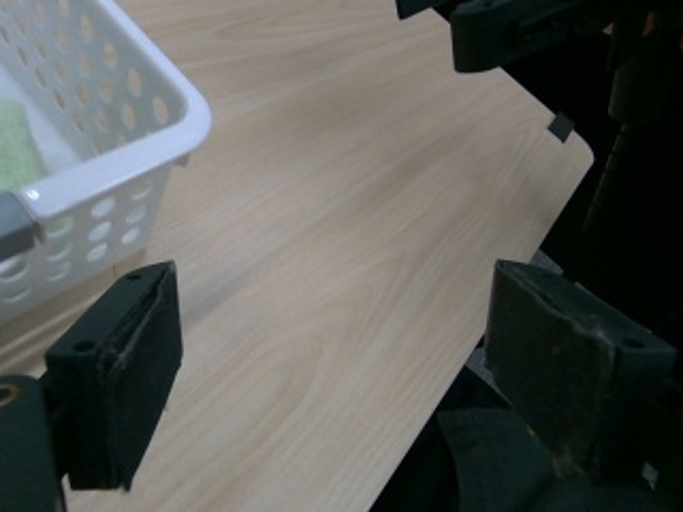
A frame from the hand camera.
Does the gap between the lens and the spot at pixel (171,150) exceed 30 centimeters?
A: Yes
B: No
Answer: B: No
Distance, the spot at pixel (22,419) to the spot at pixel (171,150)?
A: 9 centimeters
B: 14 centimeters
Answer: A: 9 centimeters
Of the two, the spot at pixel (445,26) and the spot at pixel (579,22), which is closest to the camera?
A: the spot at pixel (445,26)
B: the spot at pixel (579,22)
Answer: B: the spot at pixel (579,22)
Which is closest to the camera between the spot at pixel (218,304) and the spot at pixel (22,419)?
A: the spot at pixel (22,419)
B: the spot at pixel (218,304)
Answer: A: the spot at pixel (22,419)
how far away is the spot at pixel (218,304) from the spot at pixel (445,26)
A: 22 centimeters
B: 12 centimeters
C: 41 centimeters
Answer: C: 41 centimeters
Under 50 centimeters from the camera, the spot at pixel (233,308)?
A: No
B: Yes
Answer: B: Yes
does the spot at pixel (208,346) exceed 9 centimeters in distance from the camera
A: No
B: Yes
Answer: B: Yes
